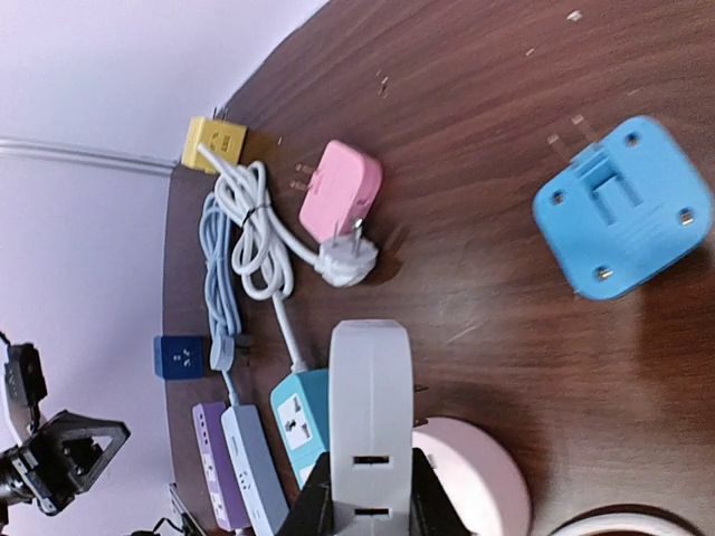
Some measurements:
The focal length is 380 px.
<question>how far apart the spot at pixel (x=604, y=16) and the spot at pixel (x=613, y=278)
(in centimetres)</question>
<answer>12.9 centimetres.</answer>
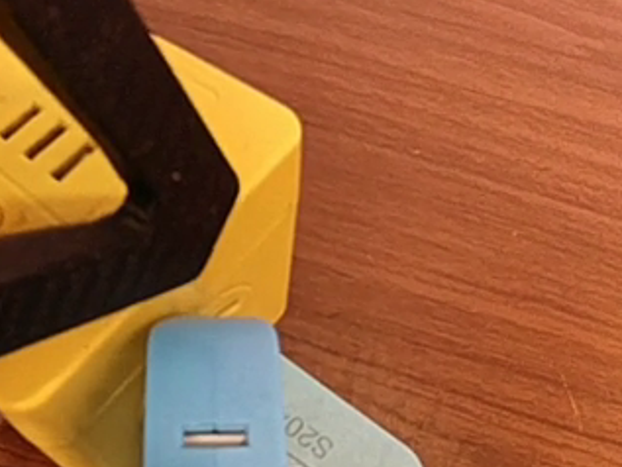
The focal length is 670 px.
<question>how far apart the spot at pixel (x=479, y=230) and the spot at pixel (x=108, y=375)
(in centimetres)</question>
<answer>14.7 centimetres.</answer>
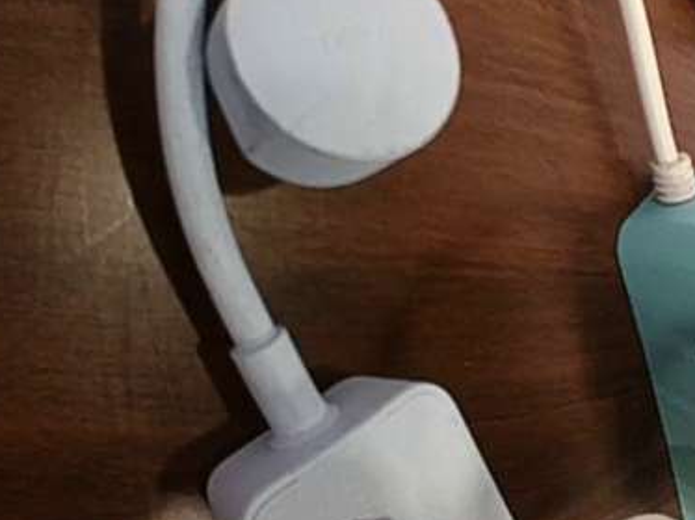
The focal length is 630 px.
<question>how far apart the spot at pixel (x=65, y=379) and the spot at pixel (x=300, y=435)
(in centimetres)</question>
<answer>4.1 centimetres.</answer>
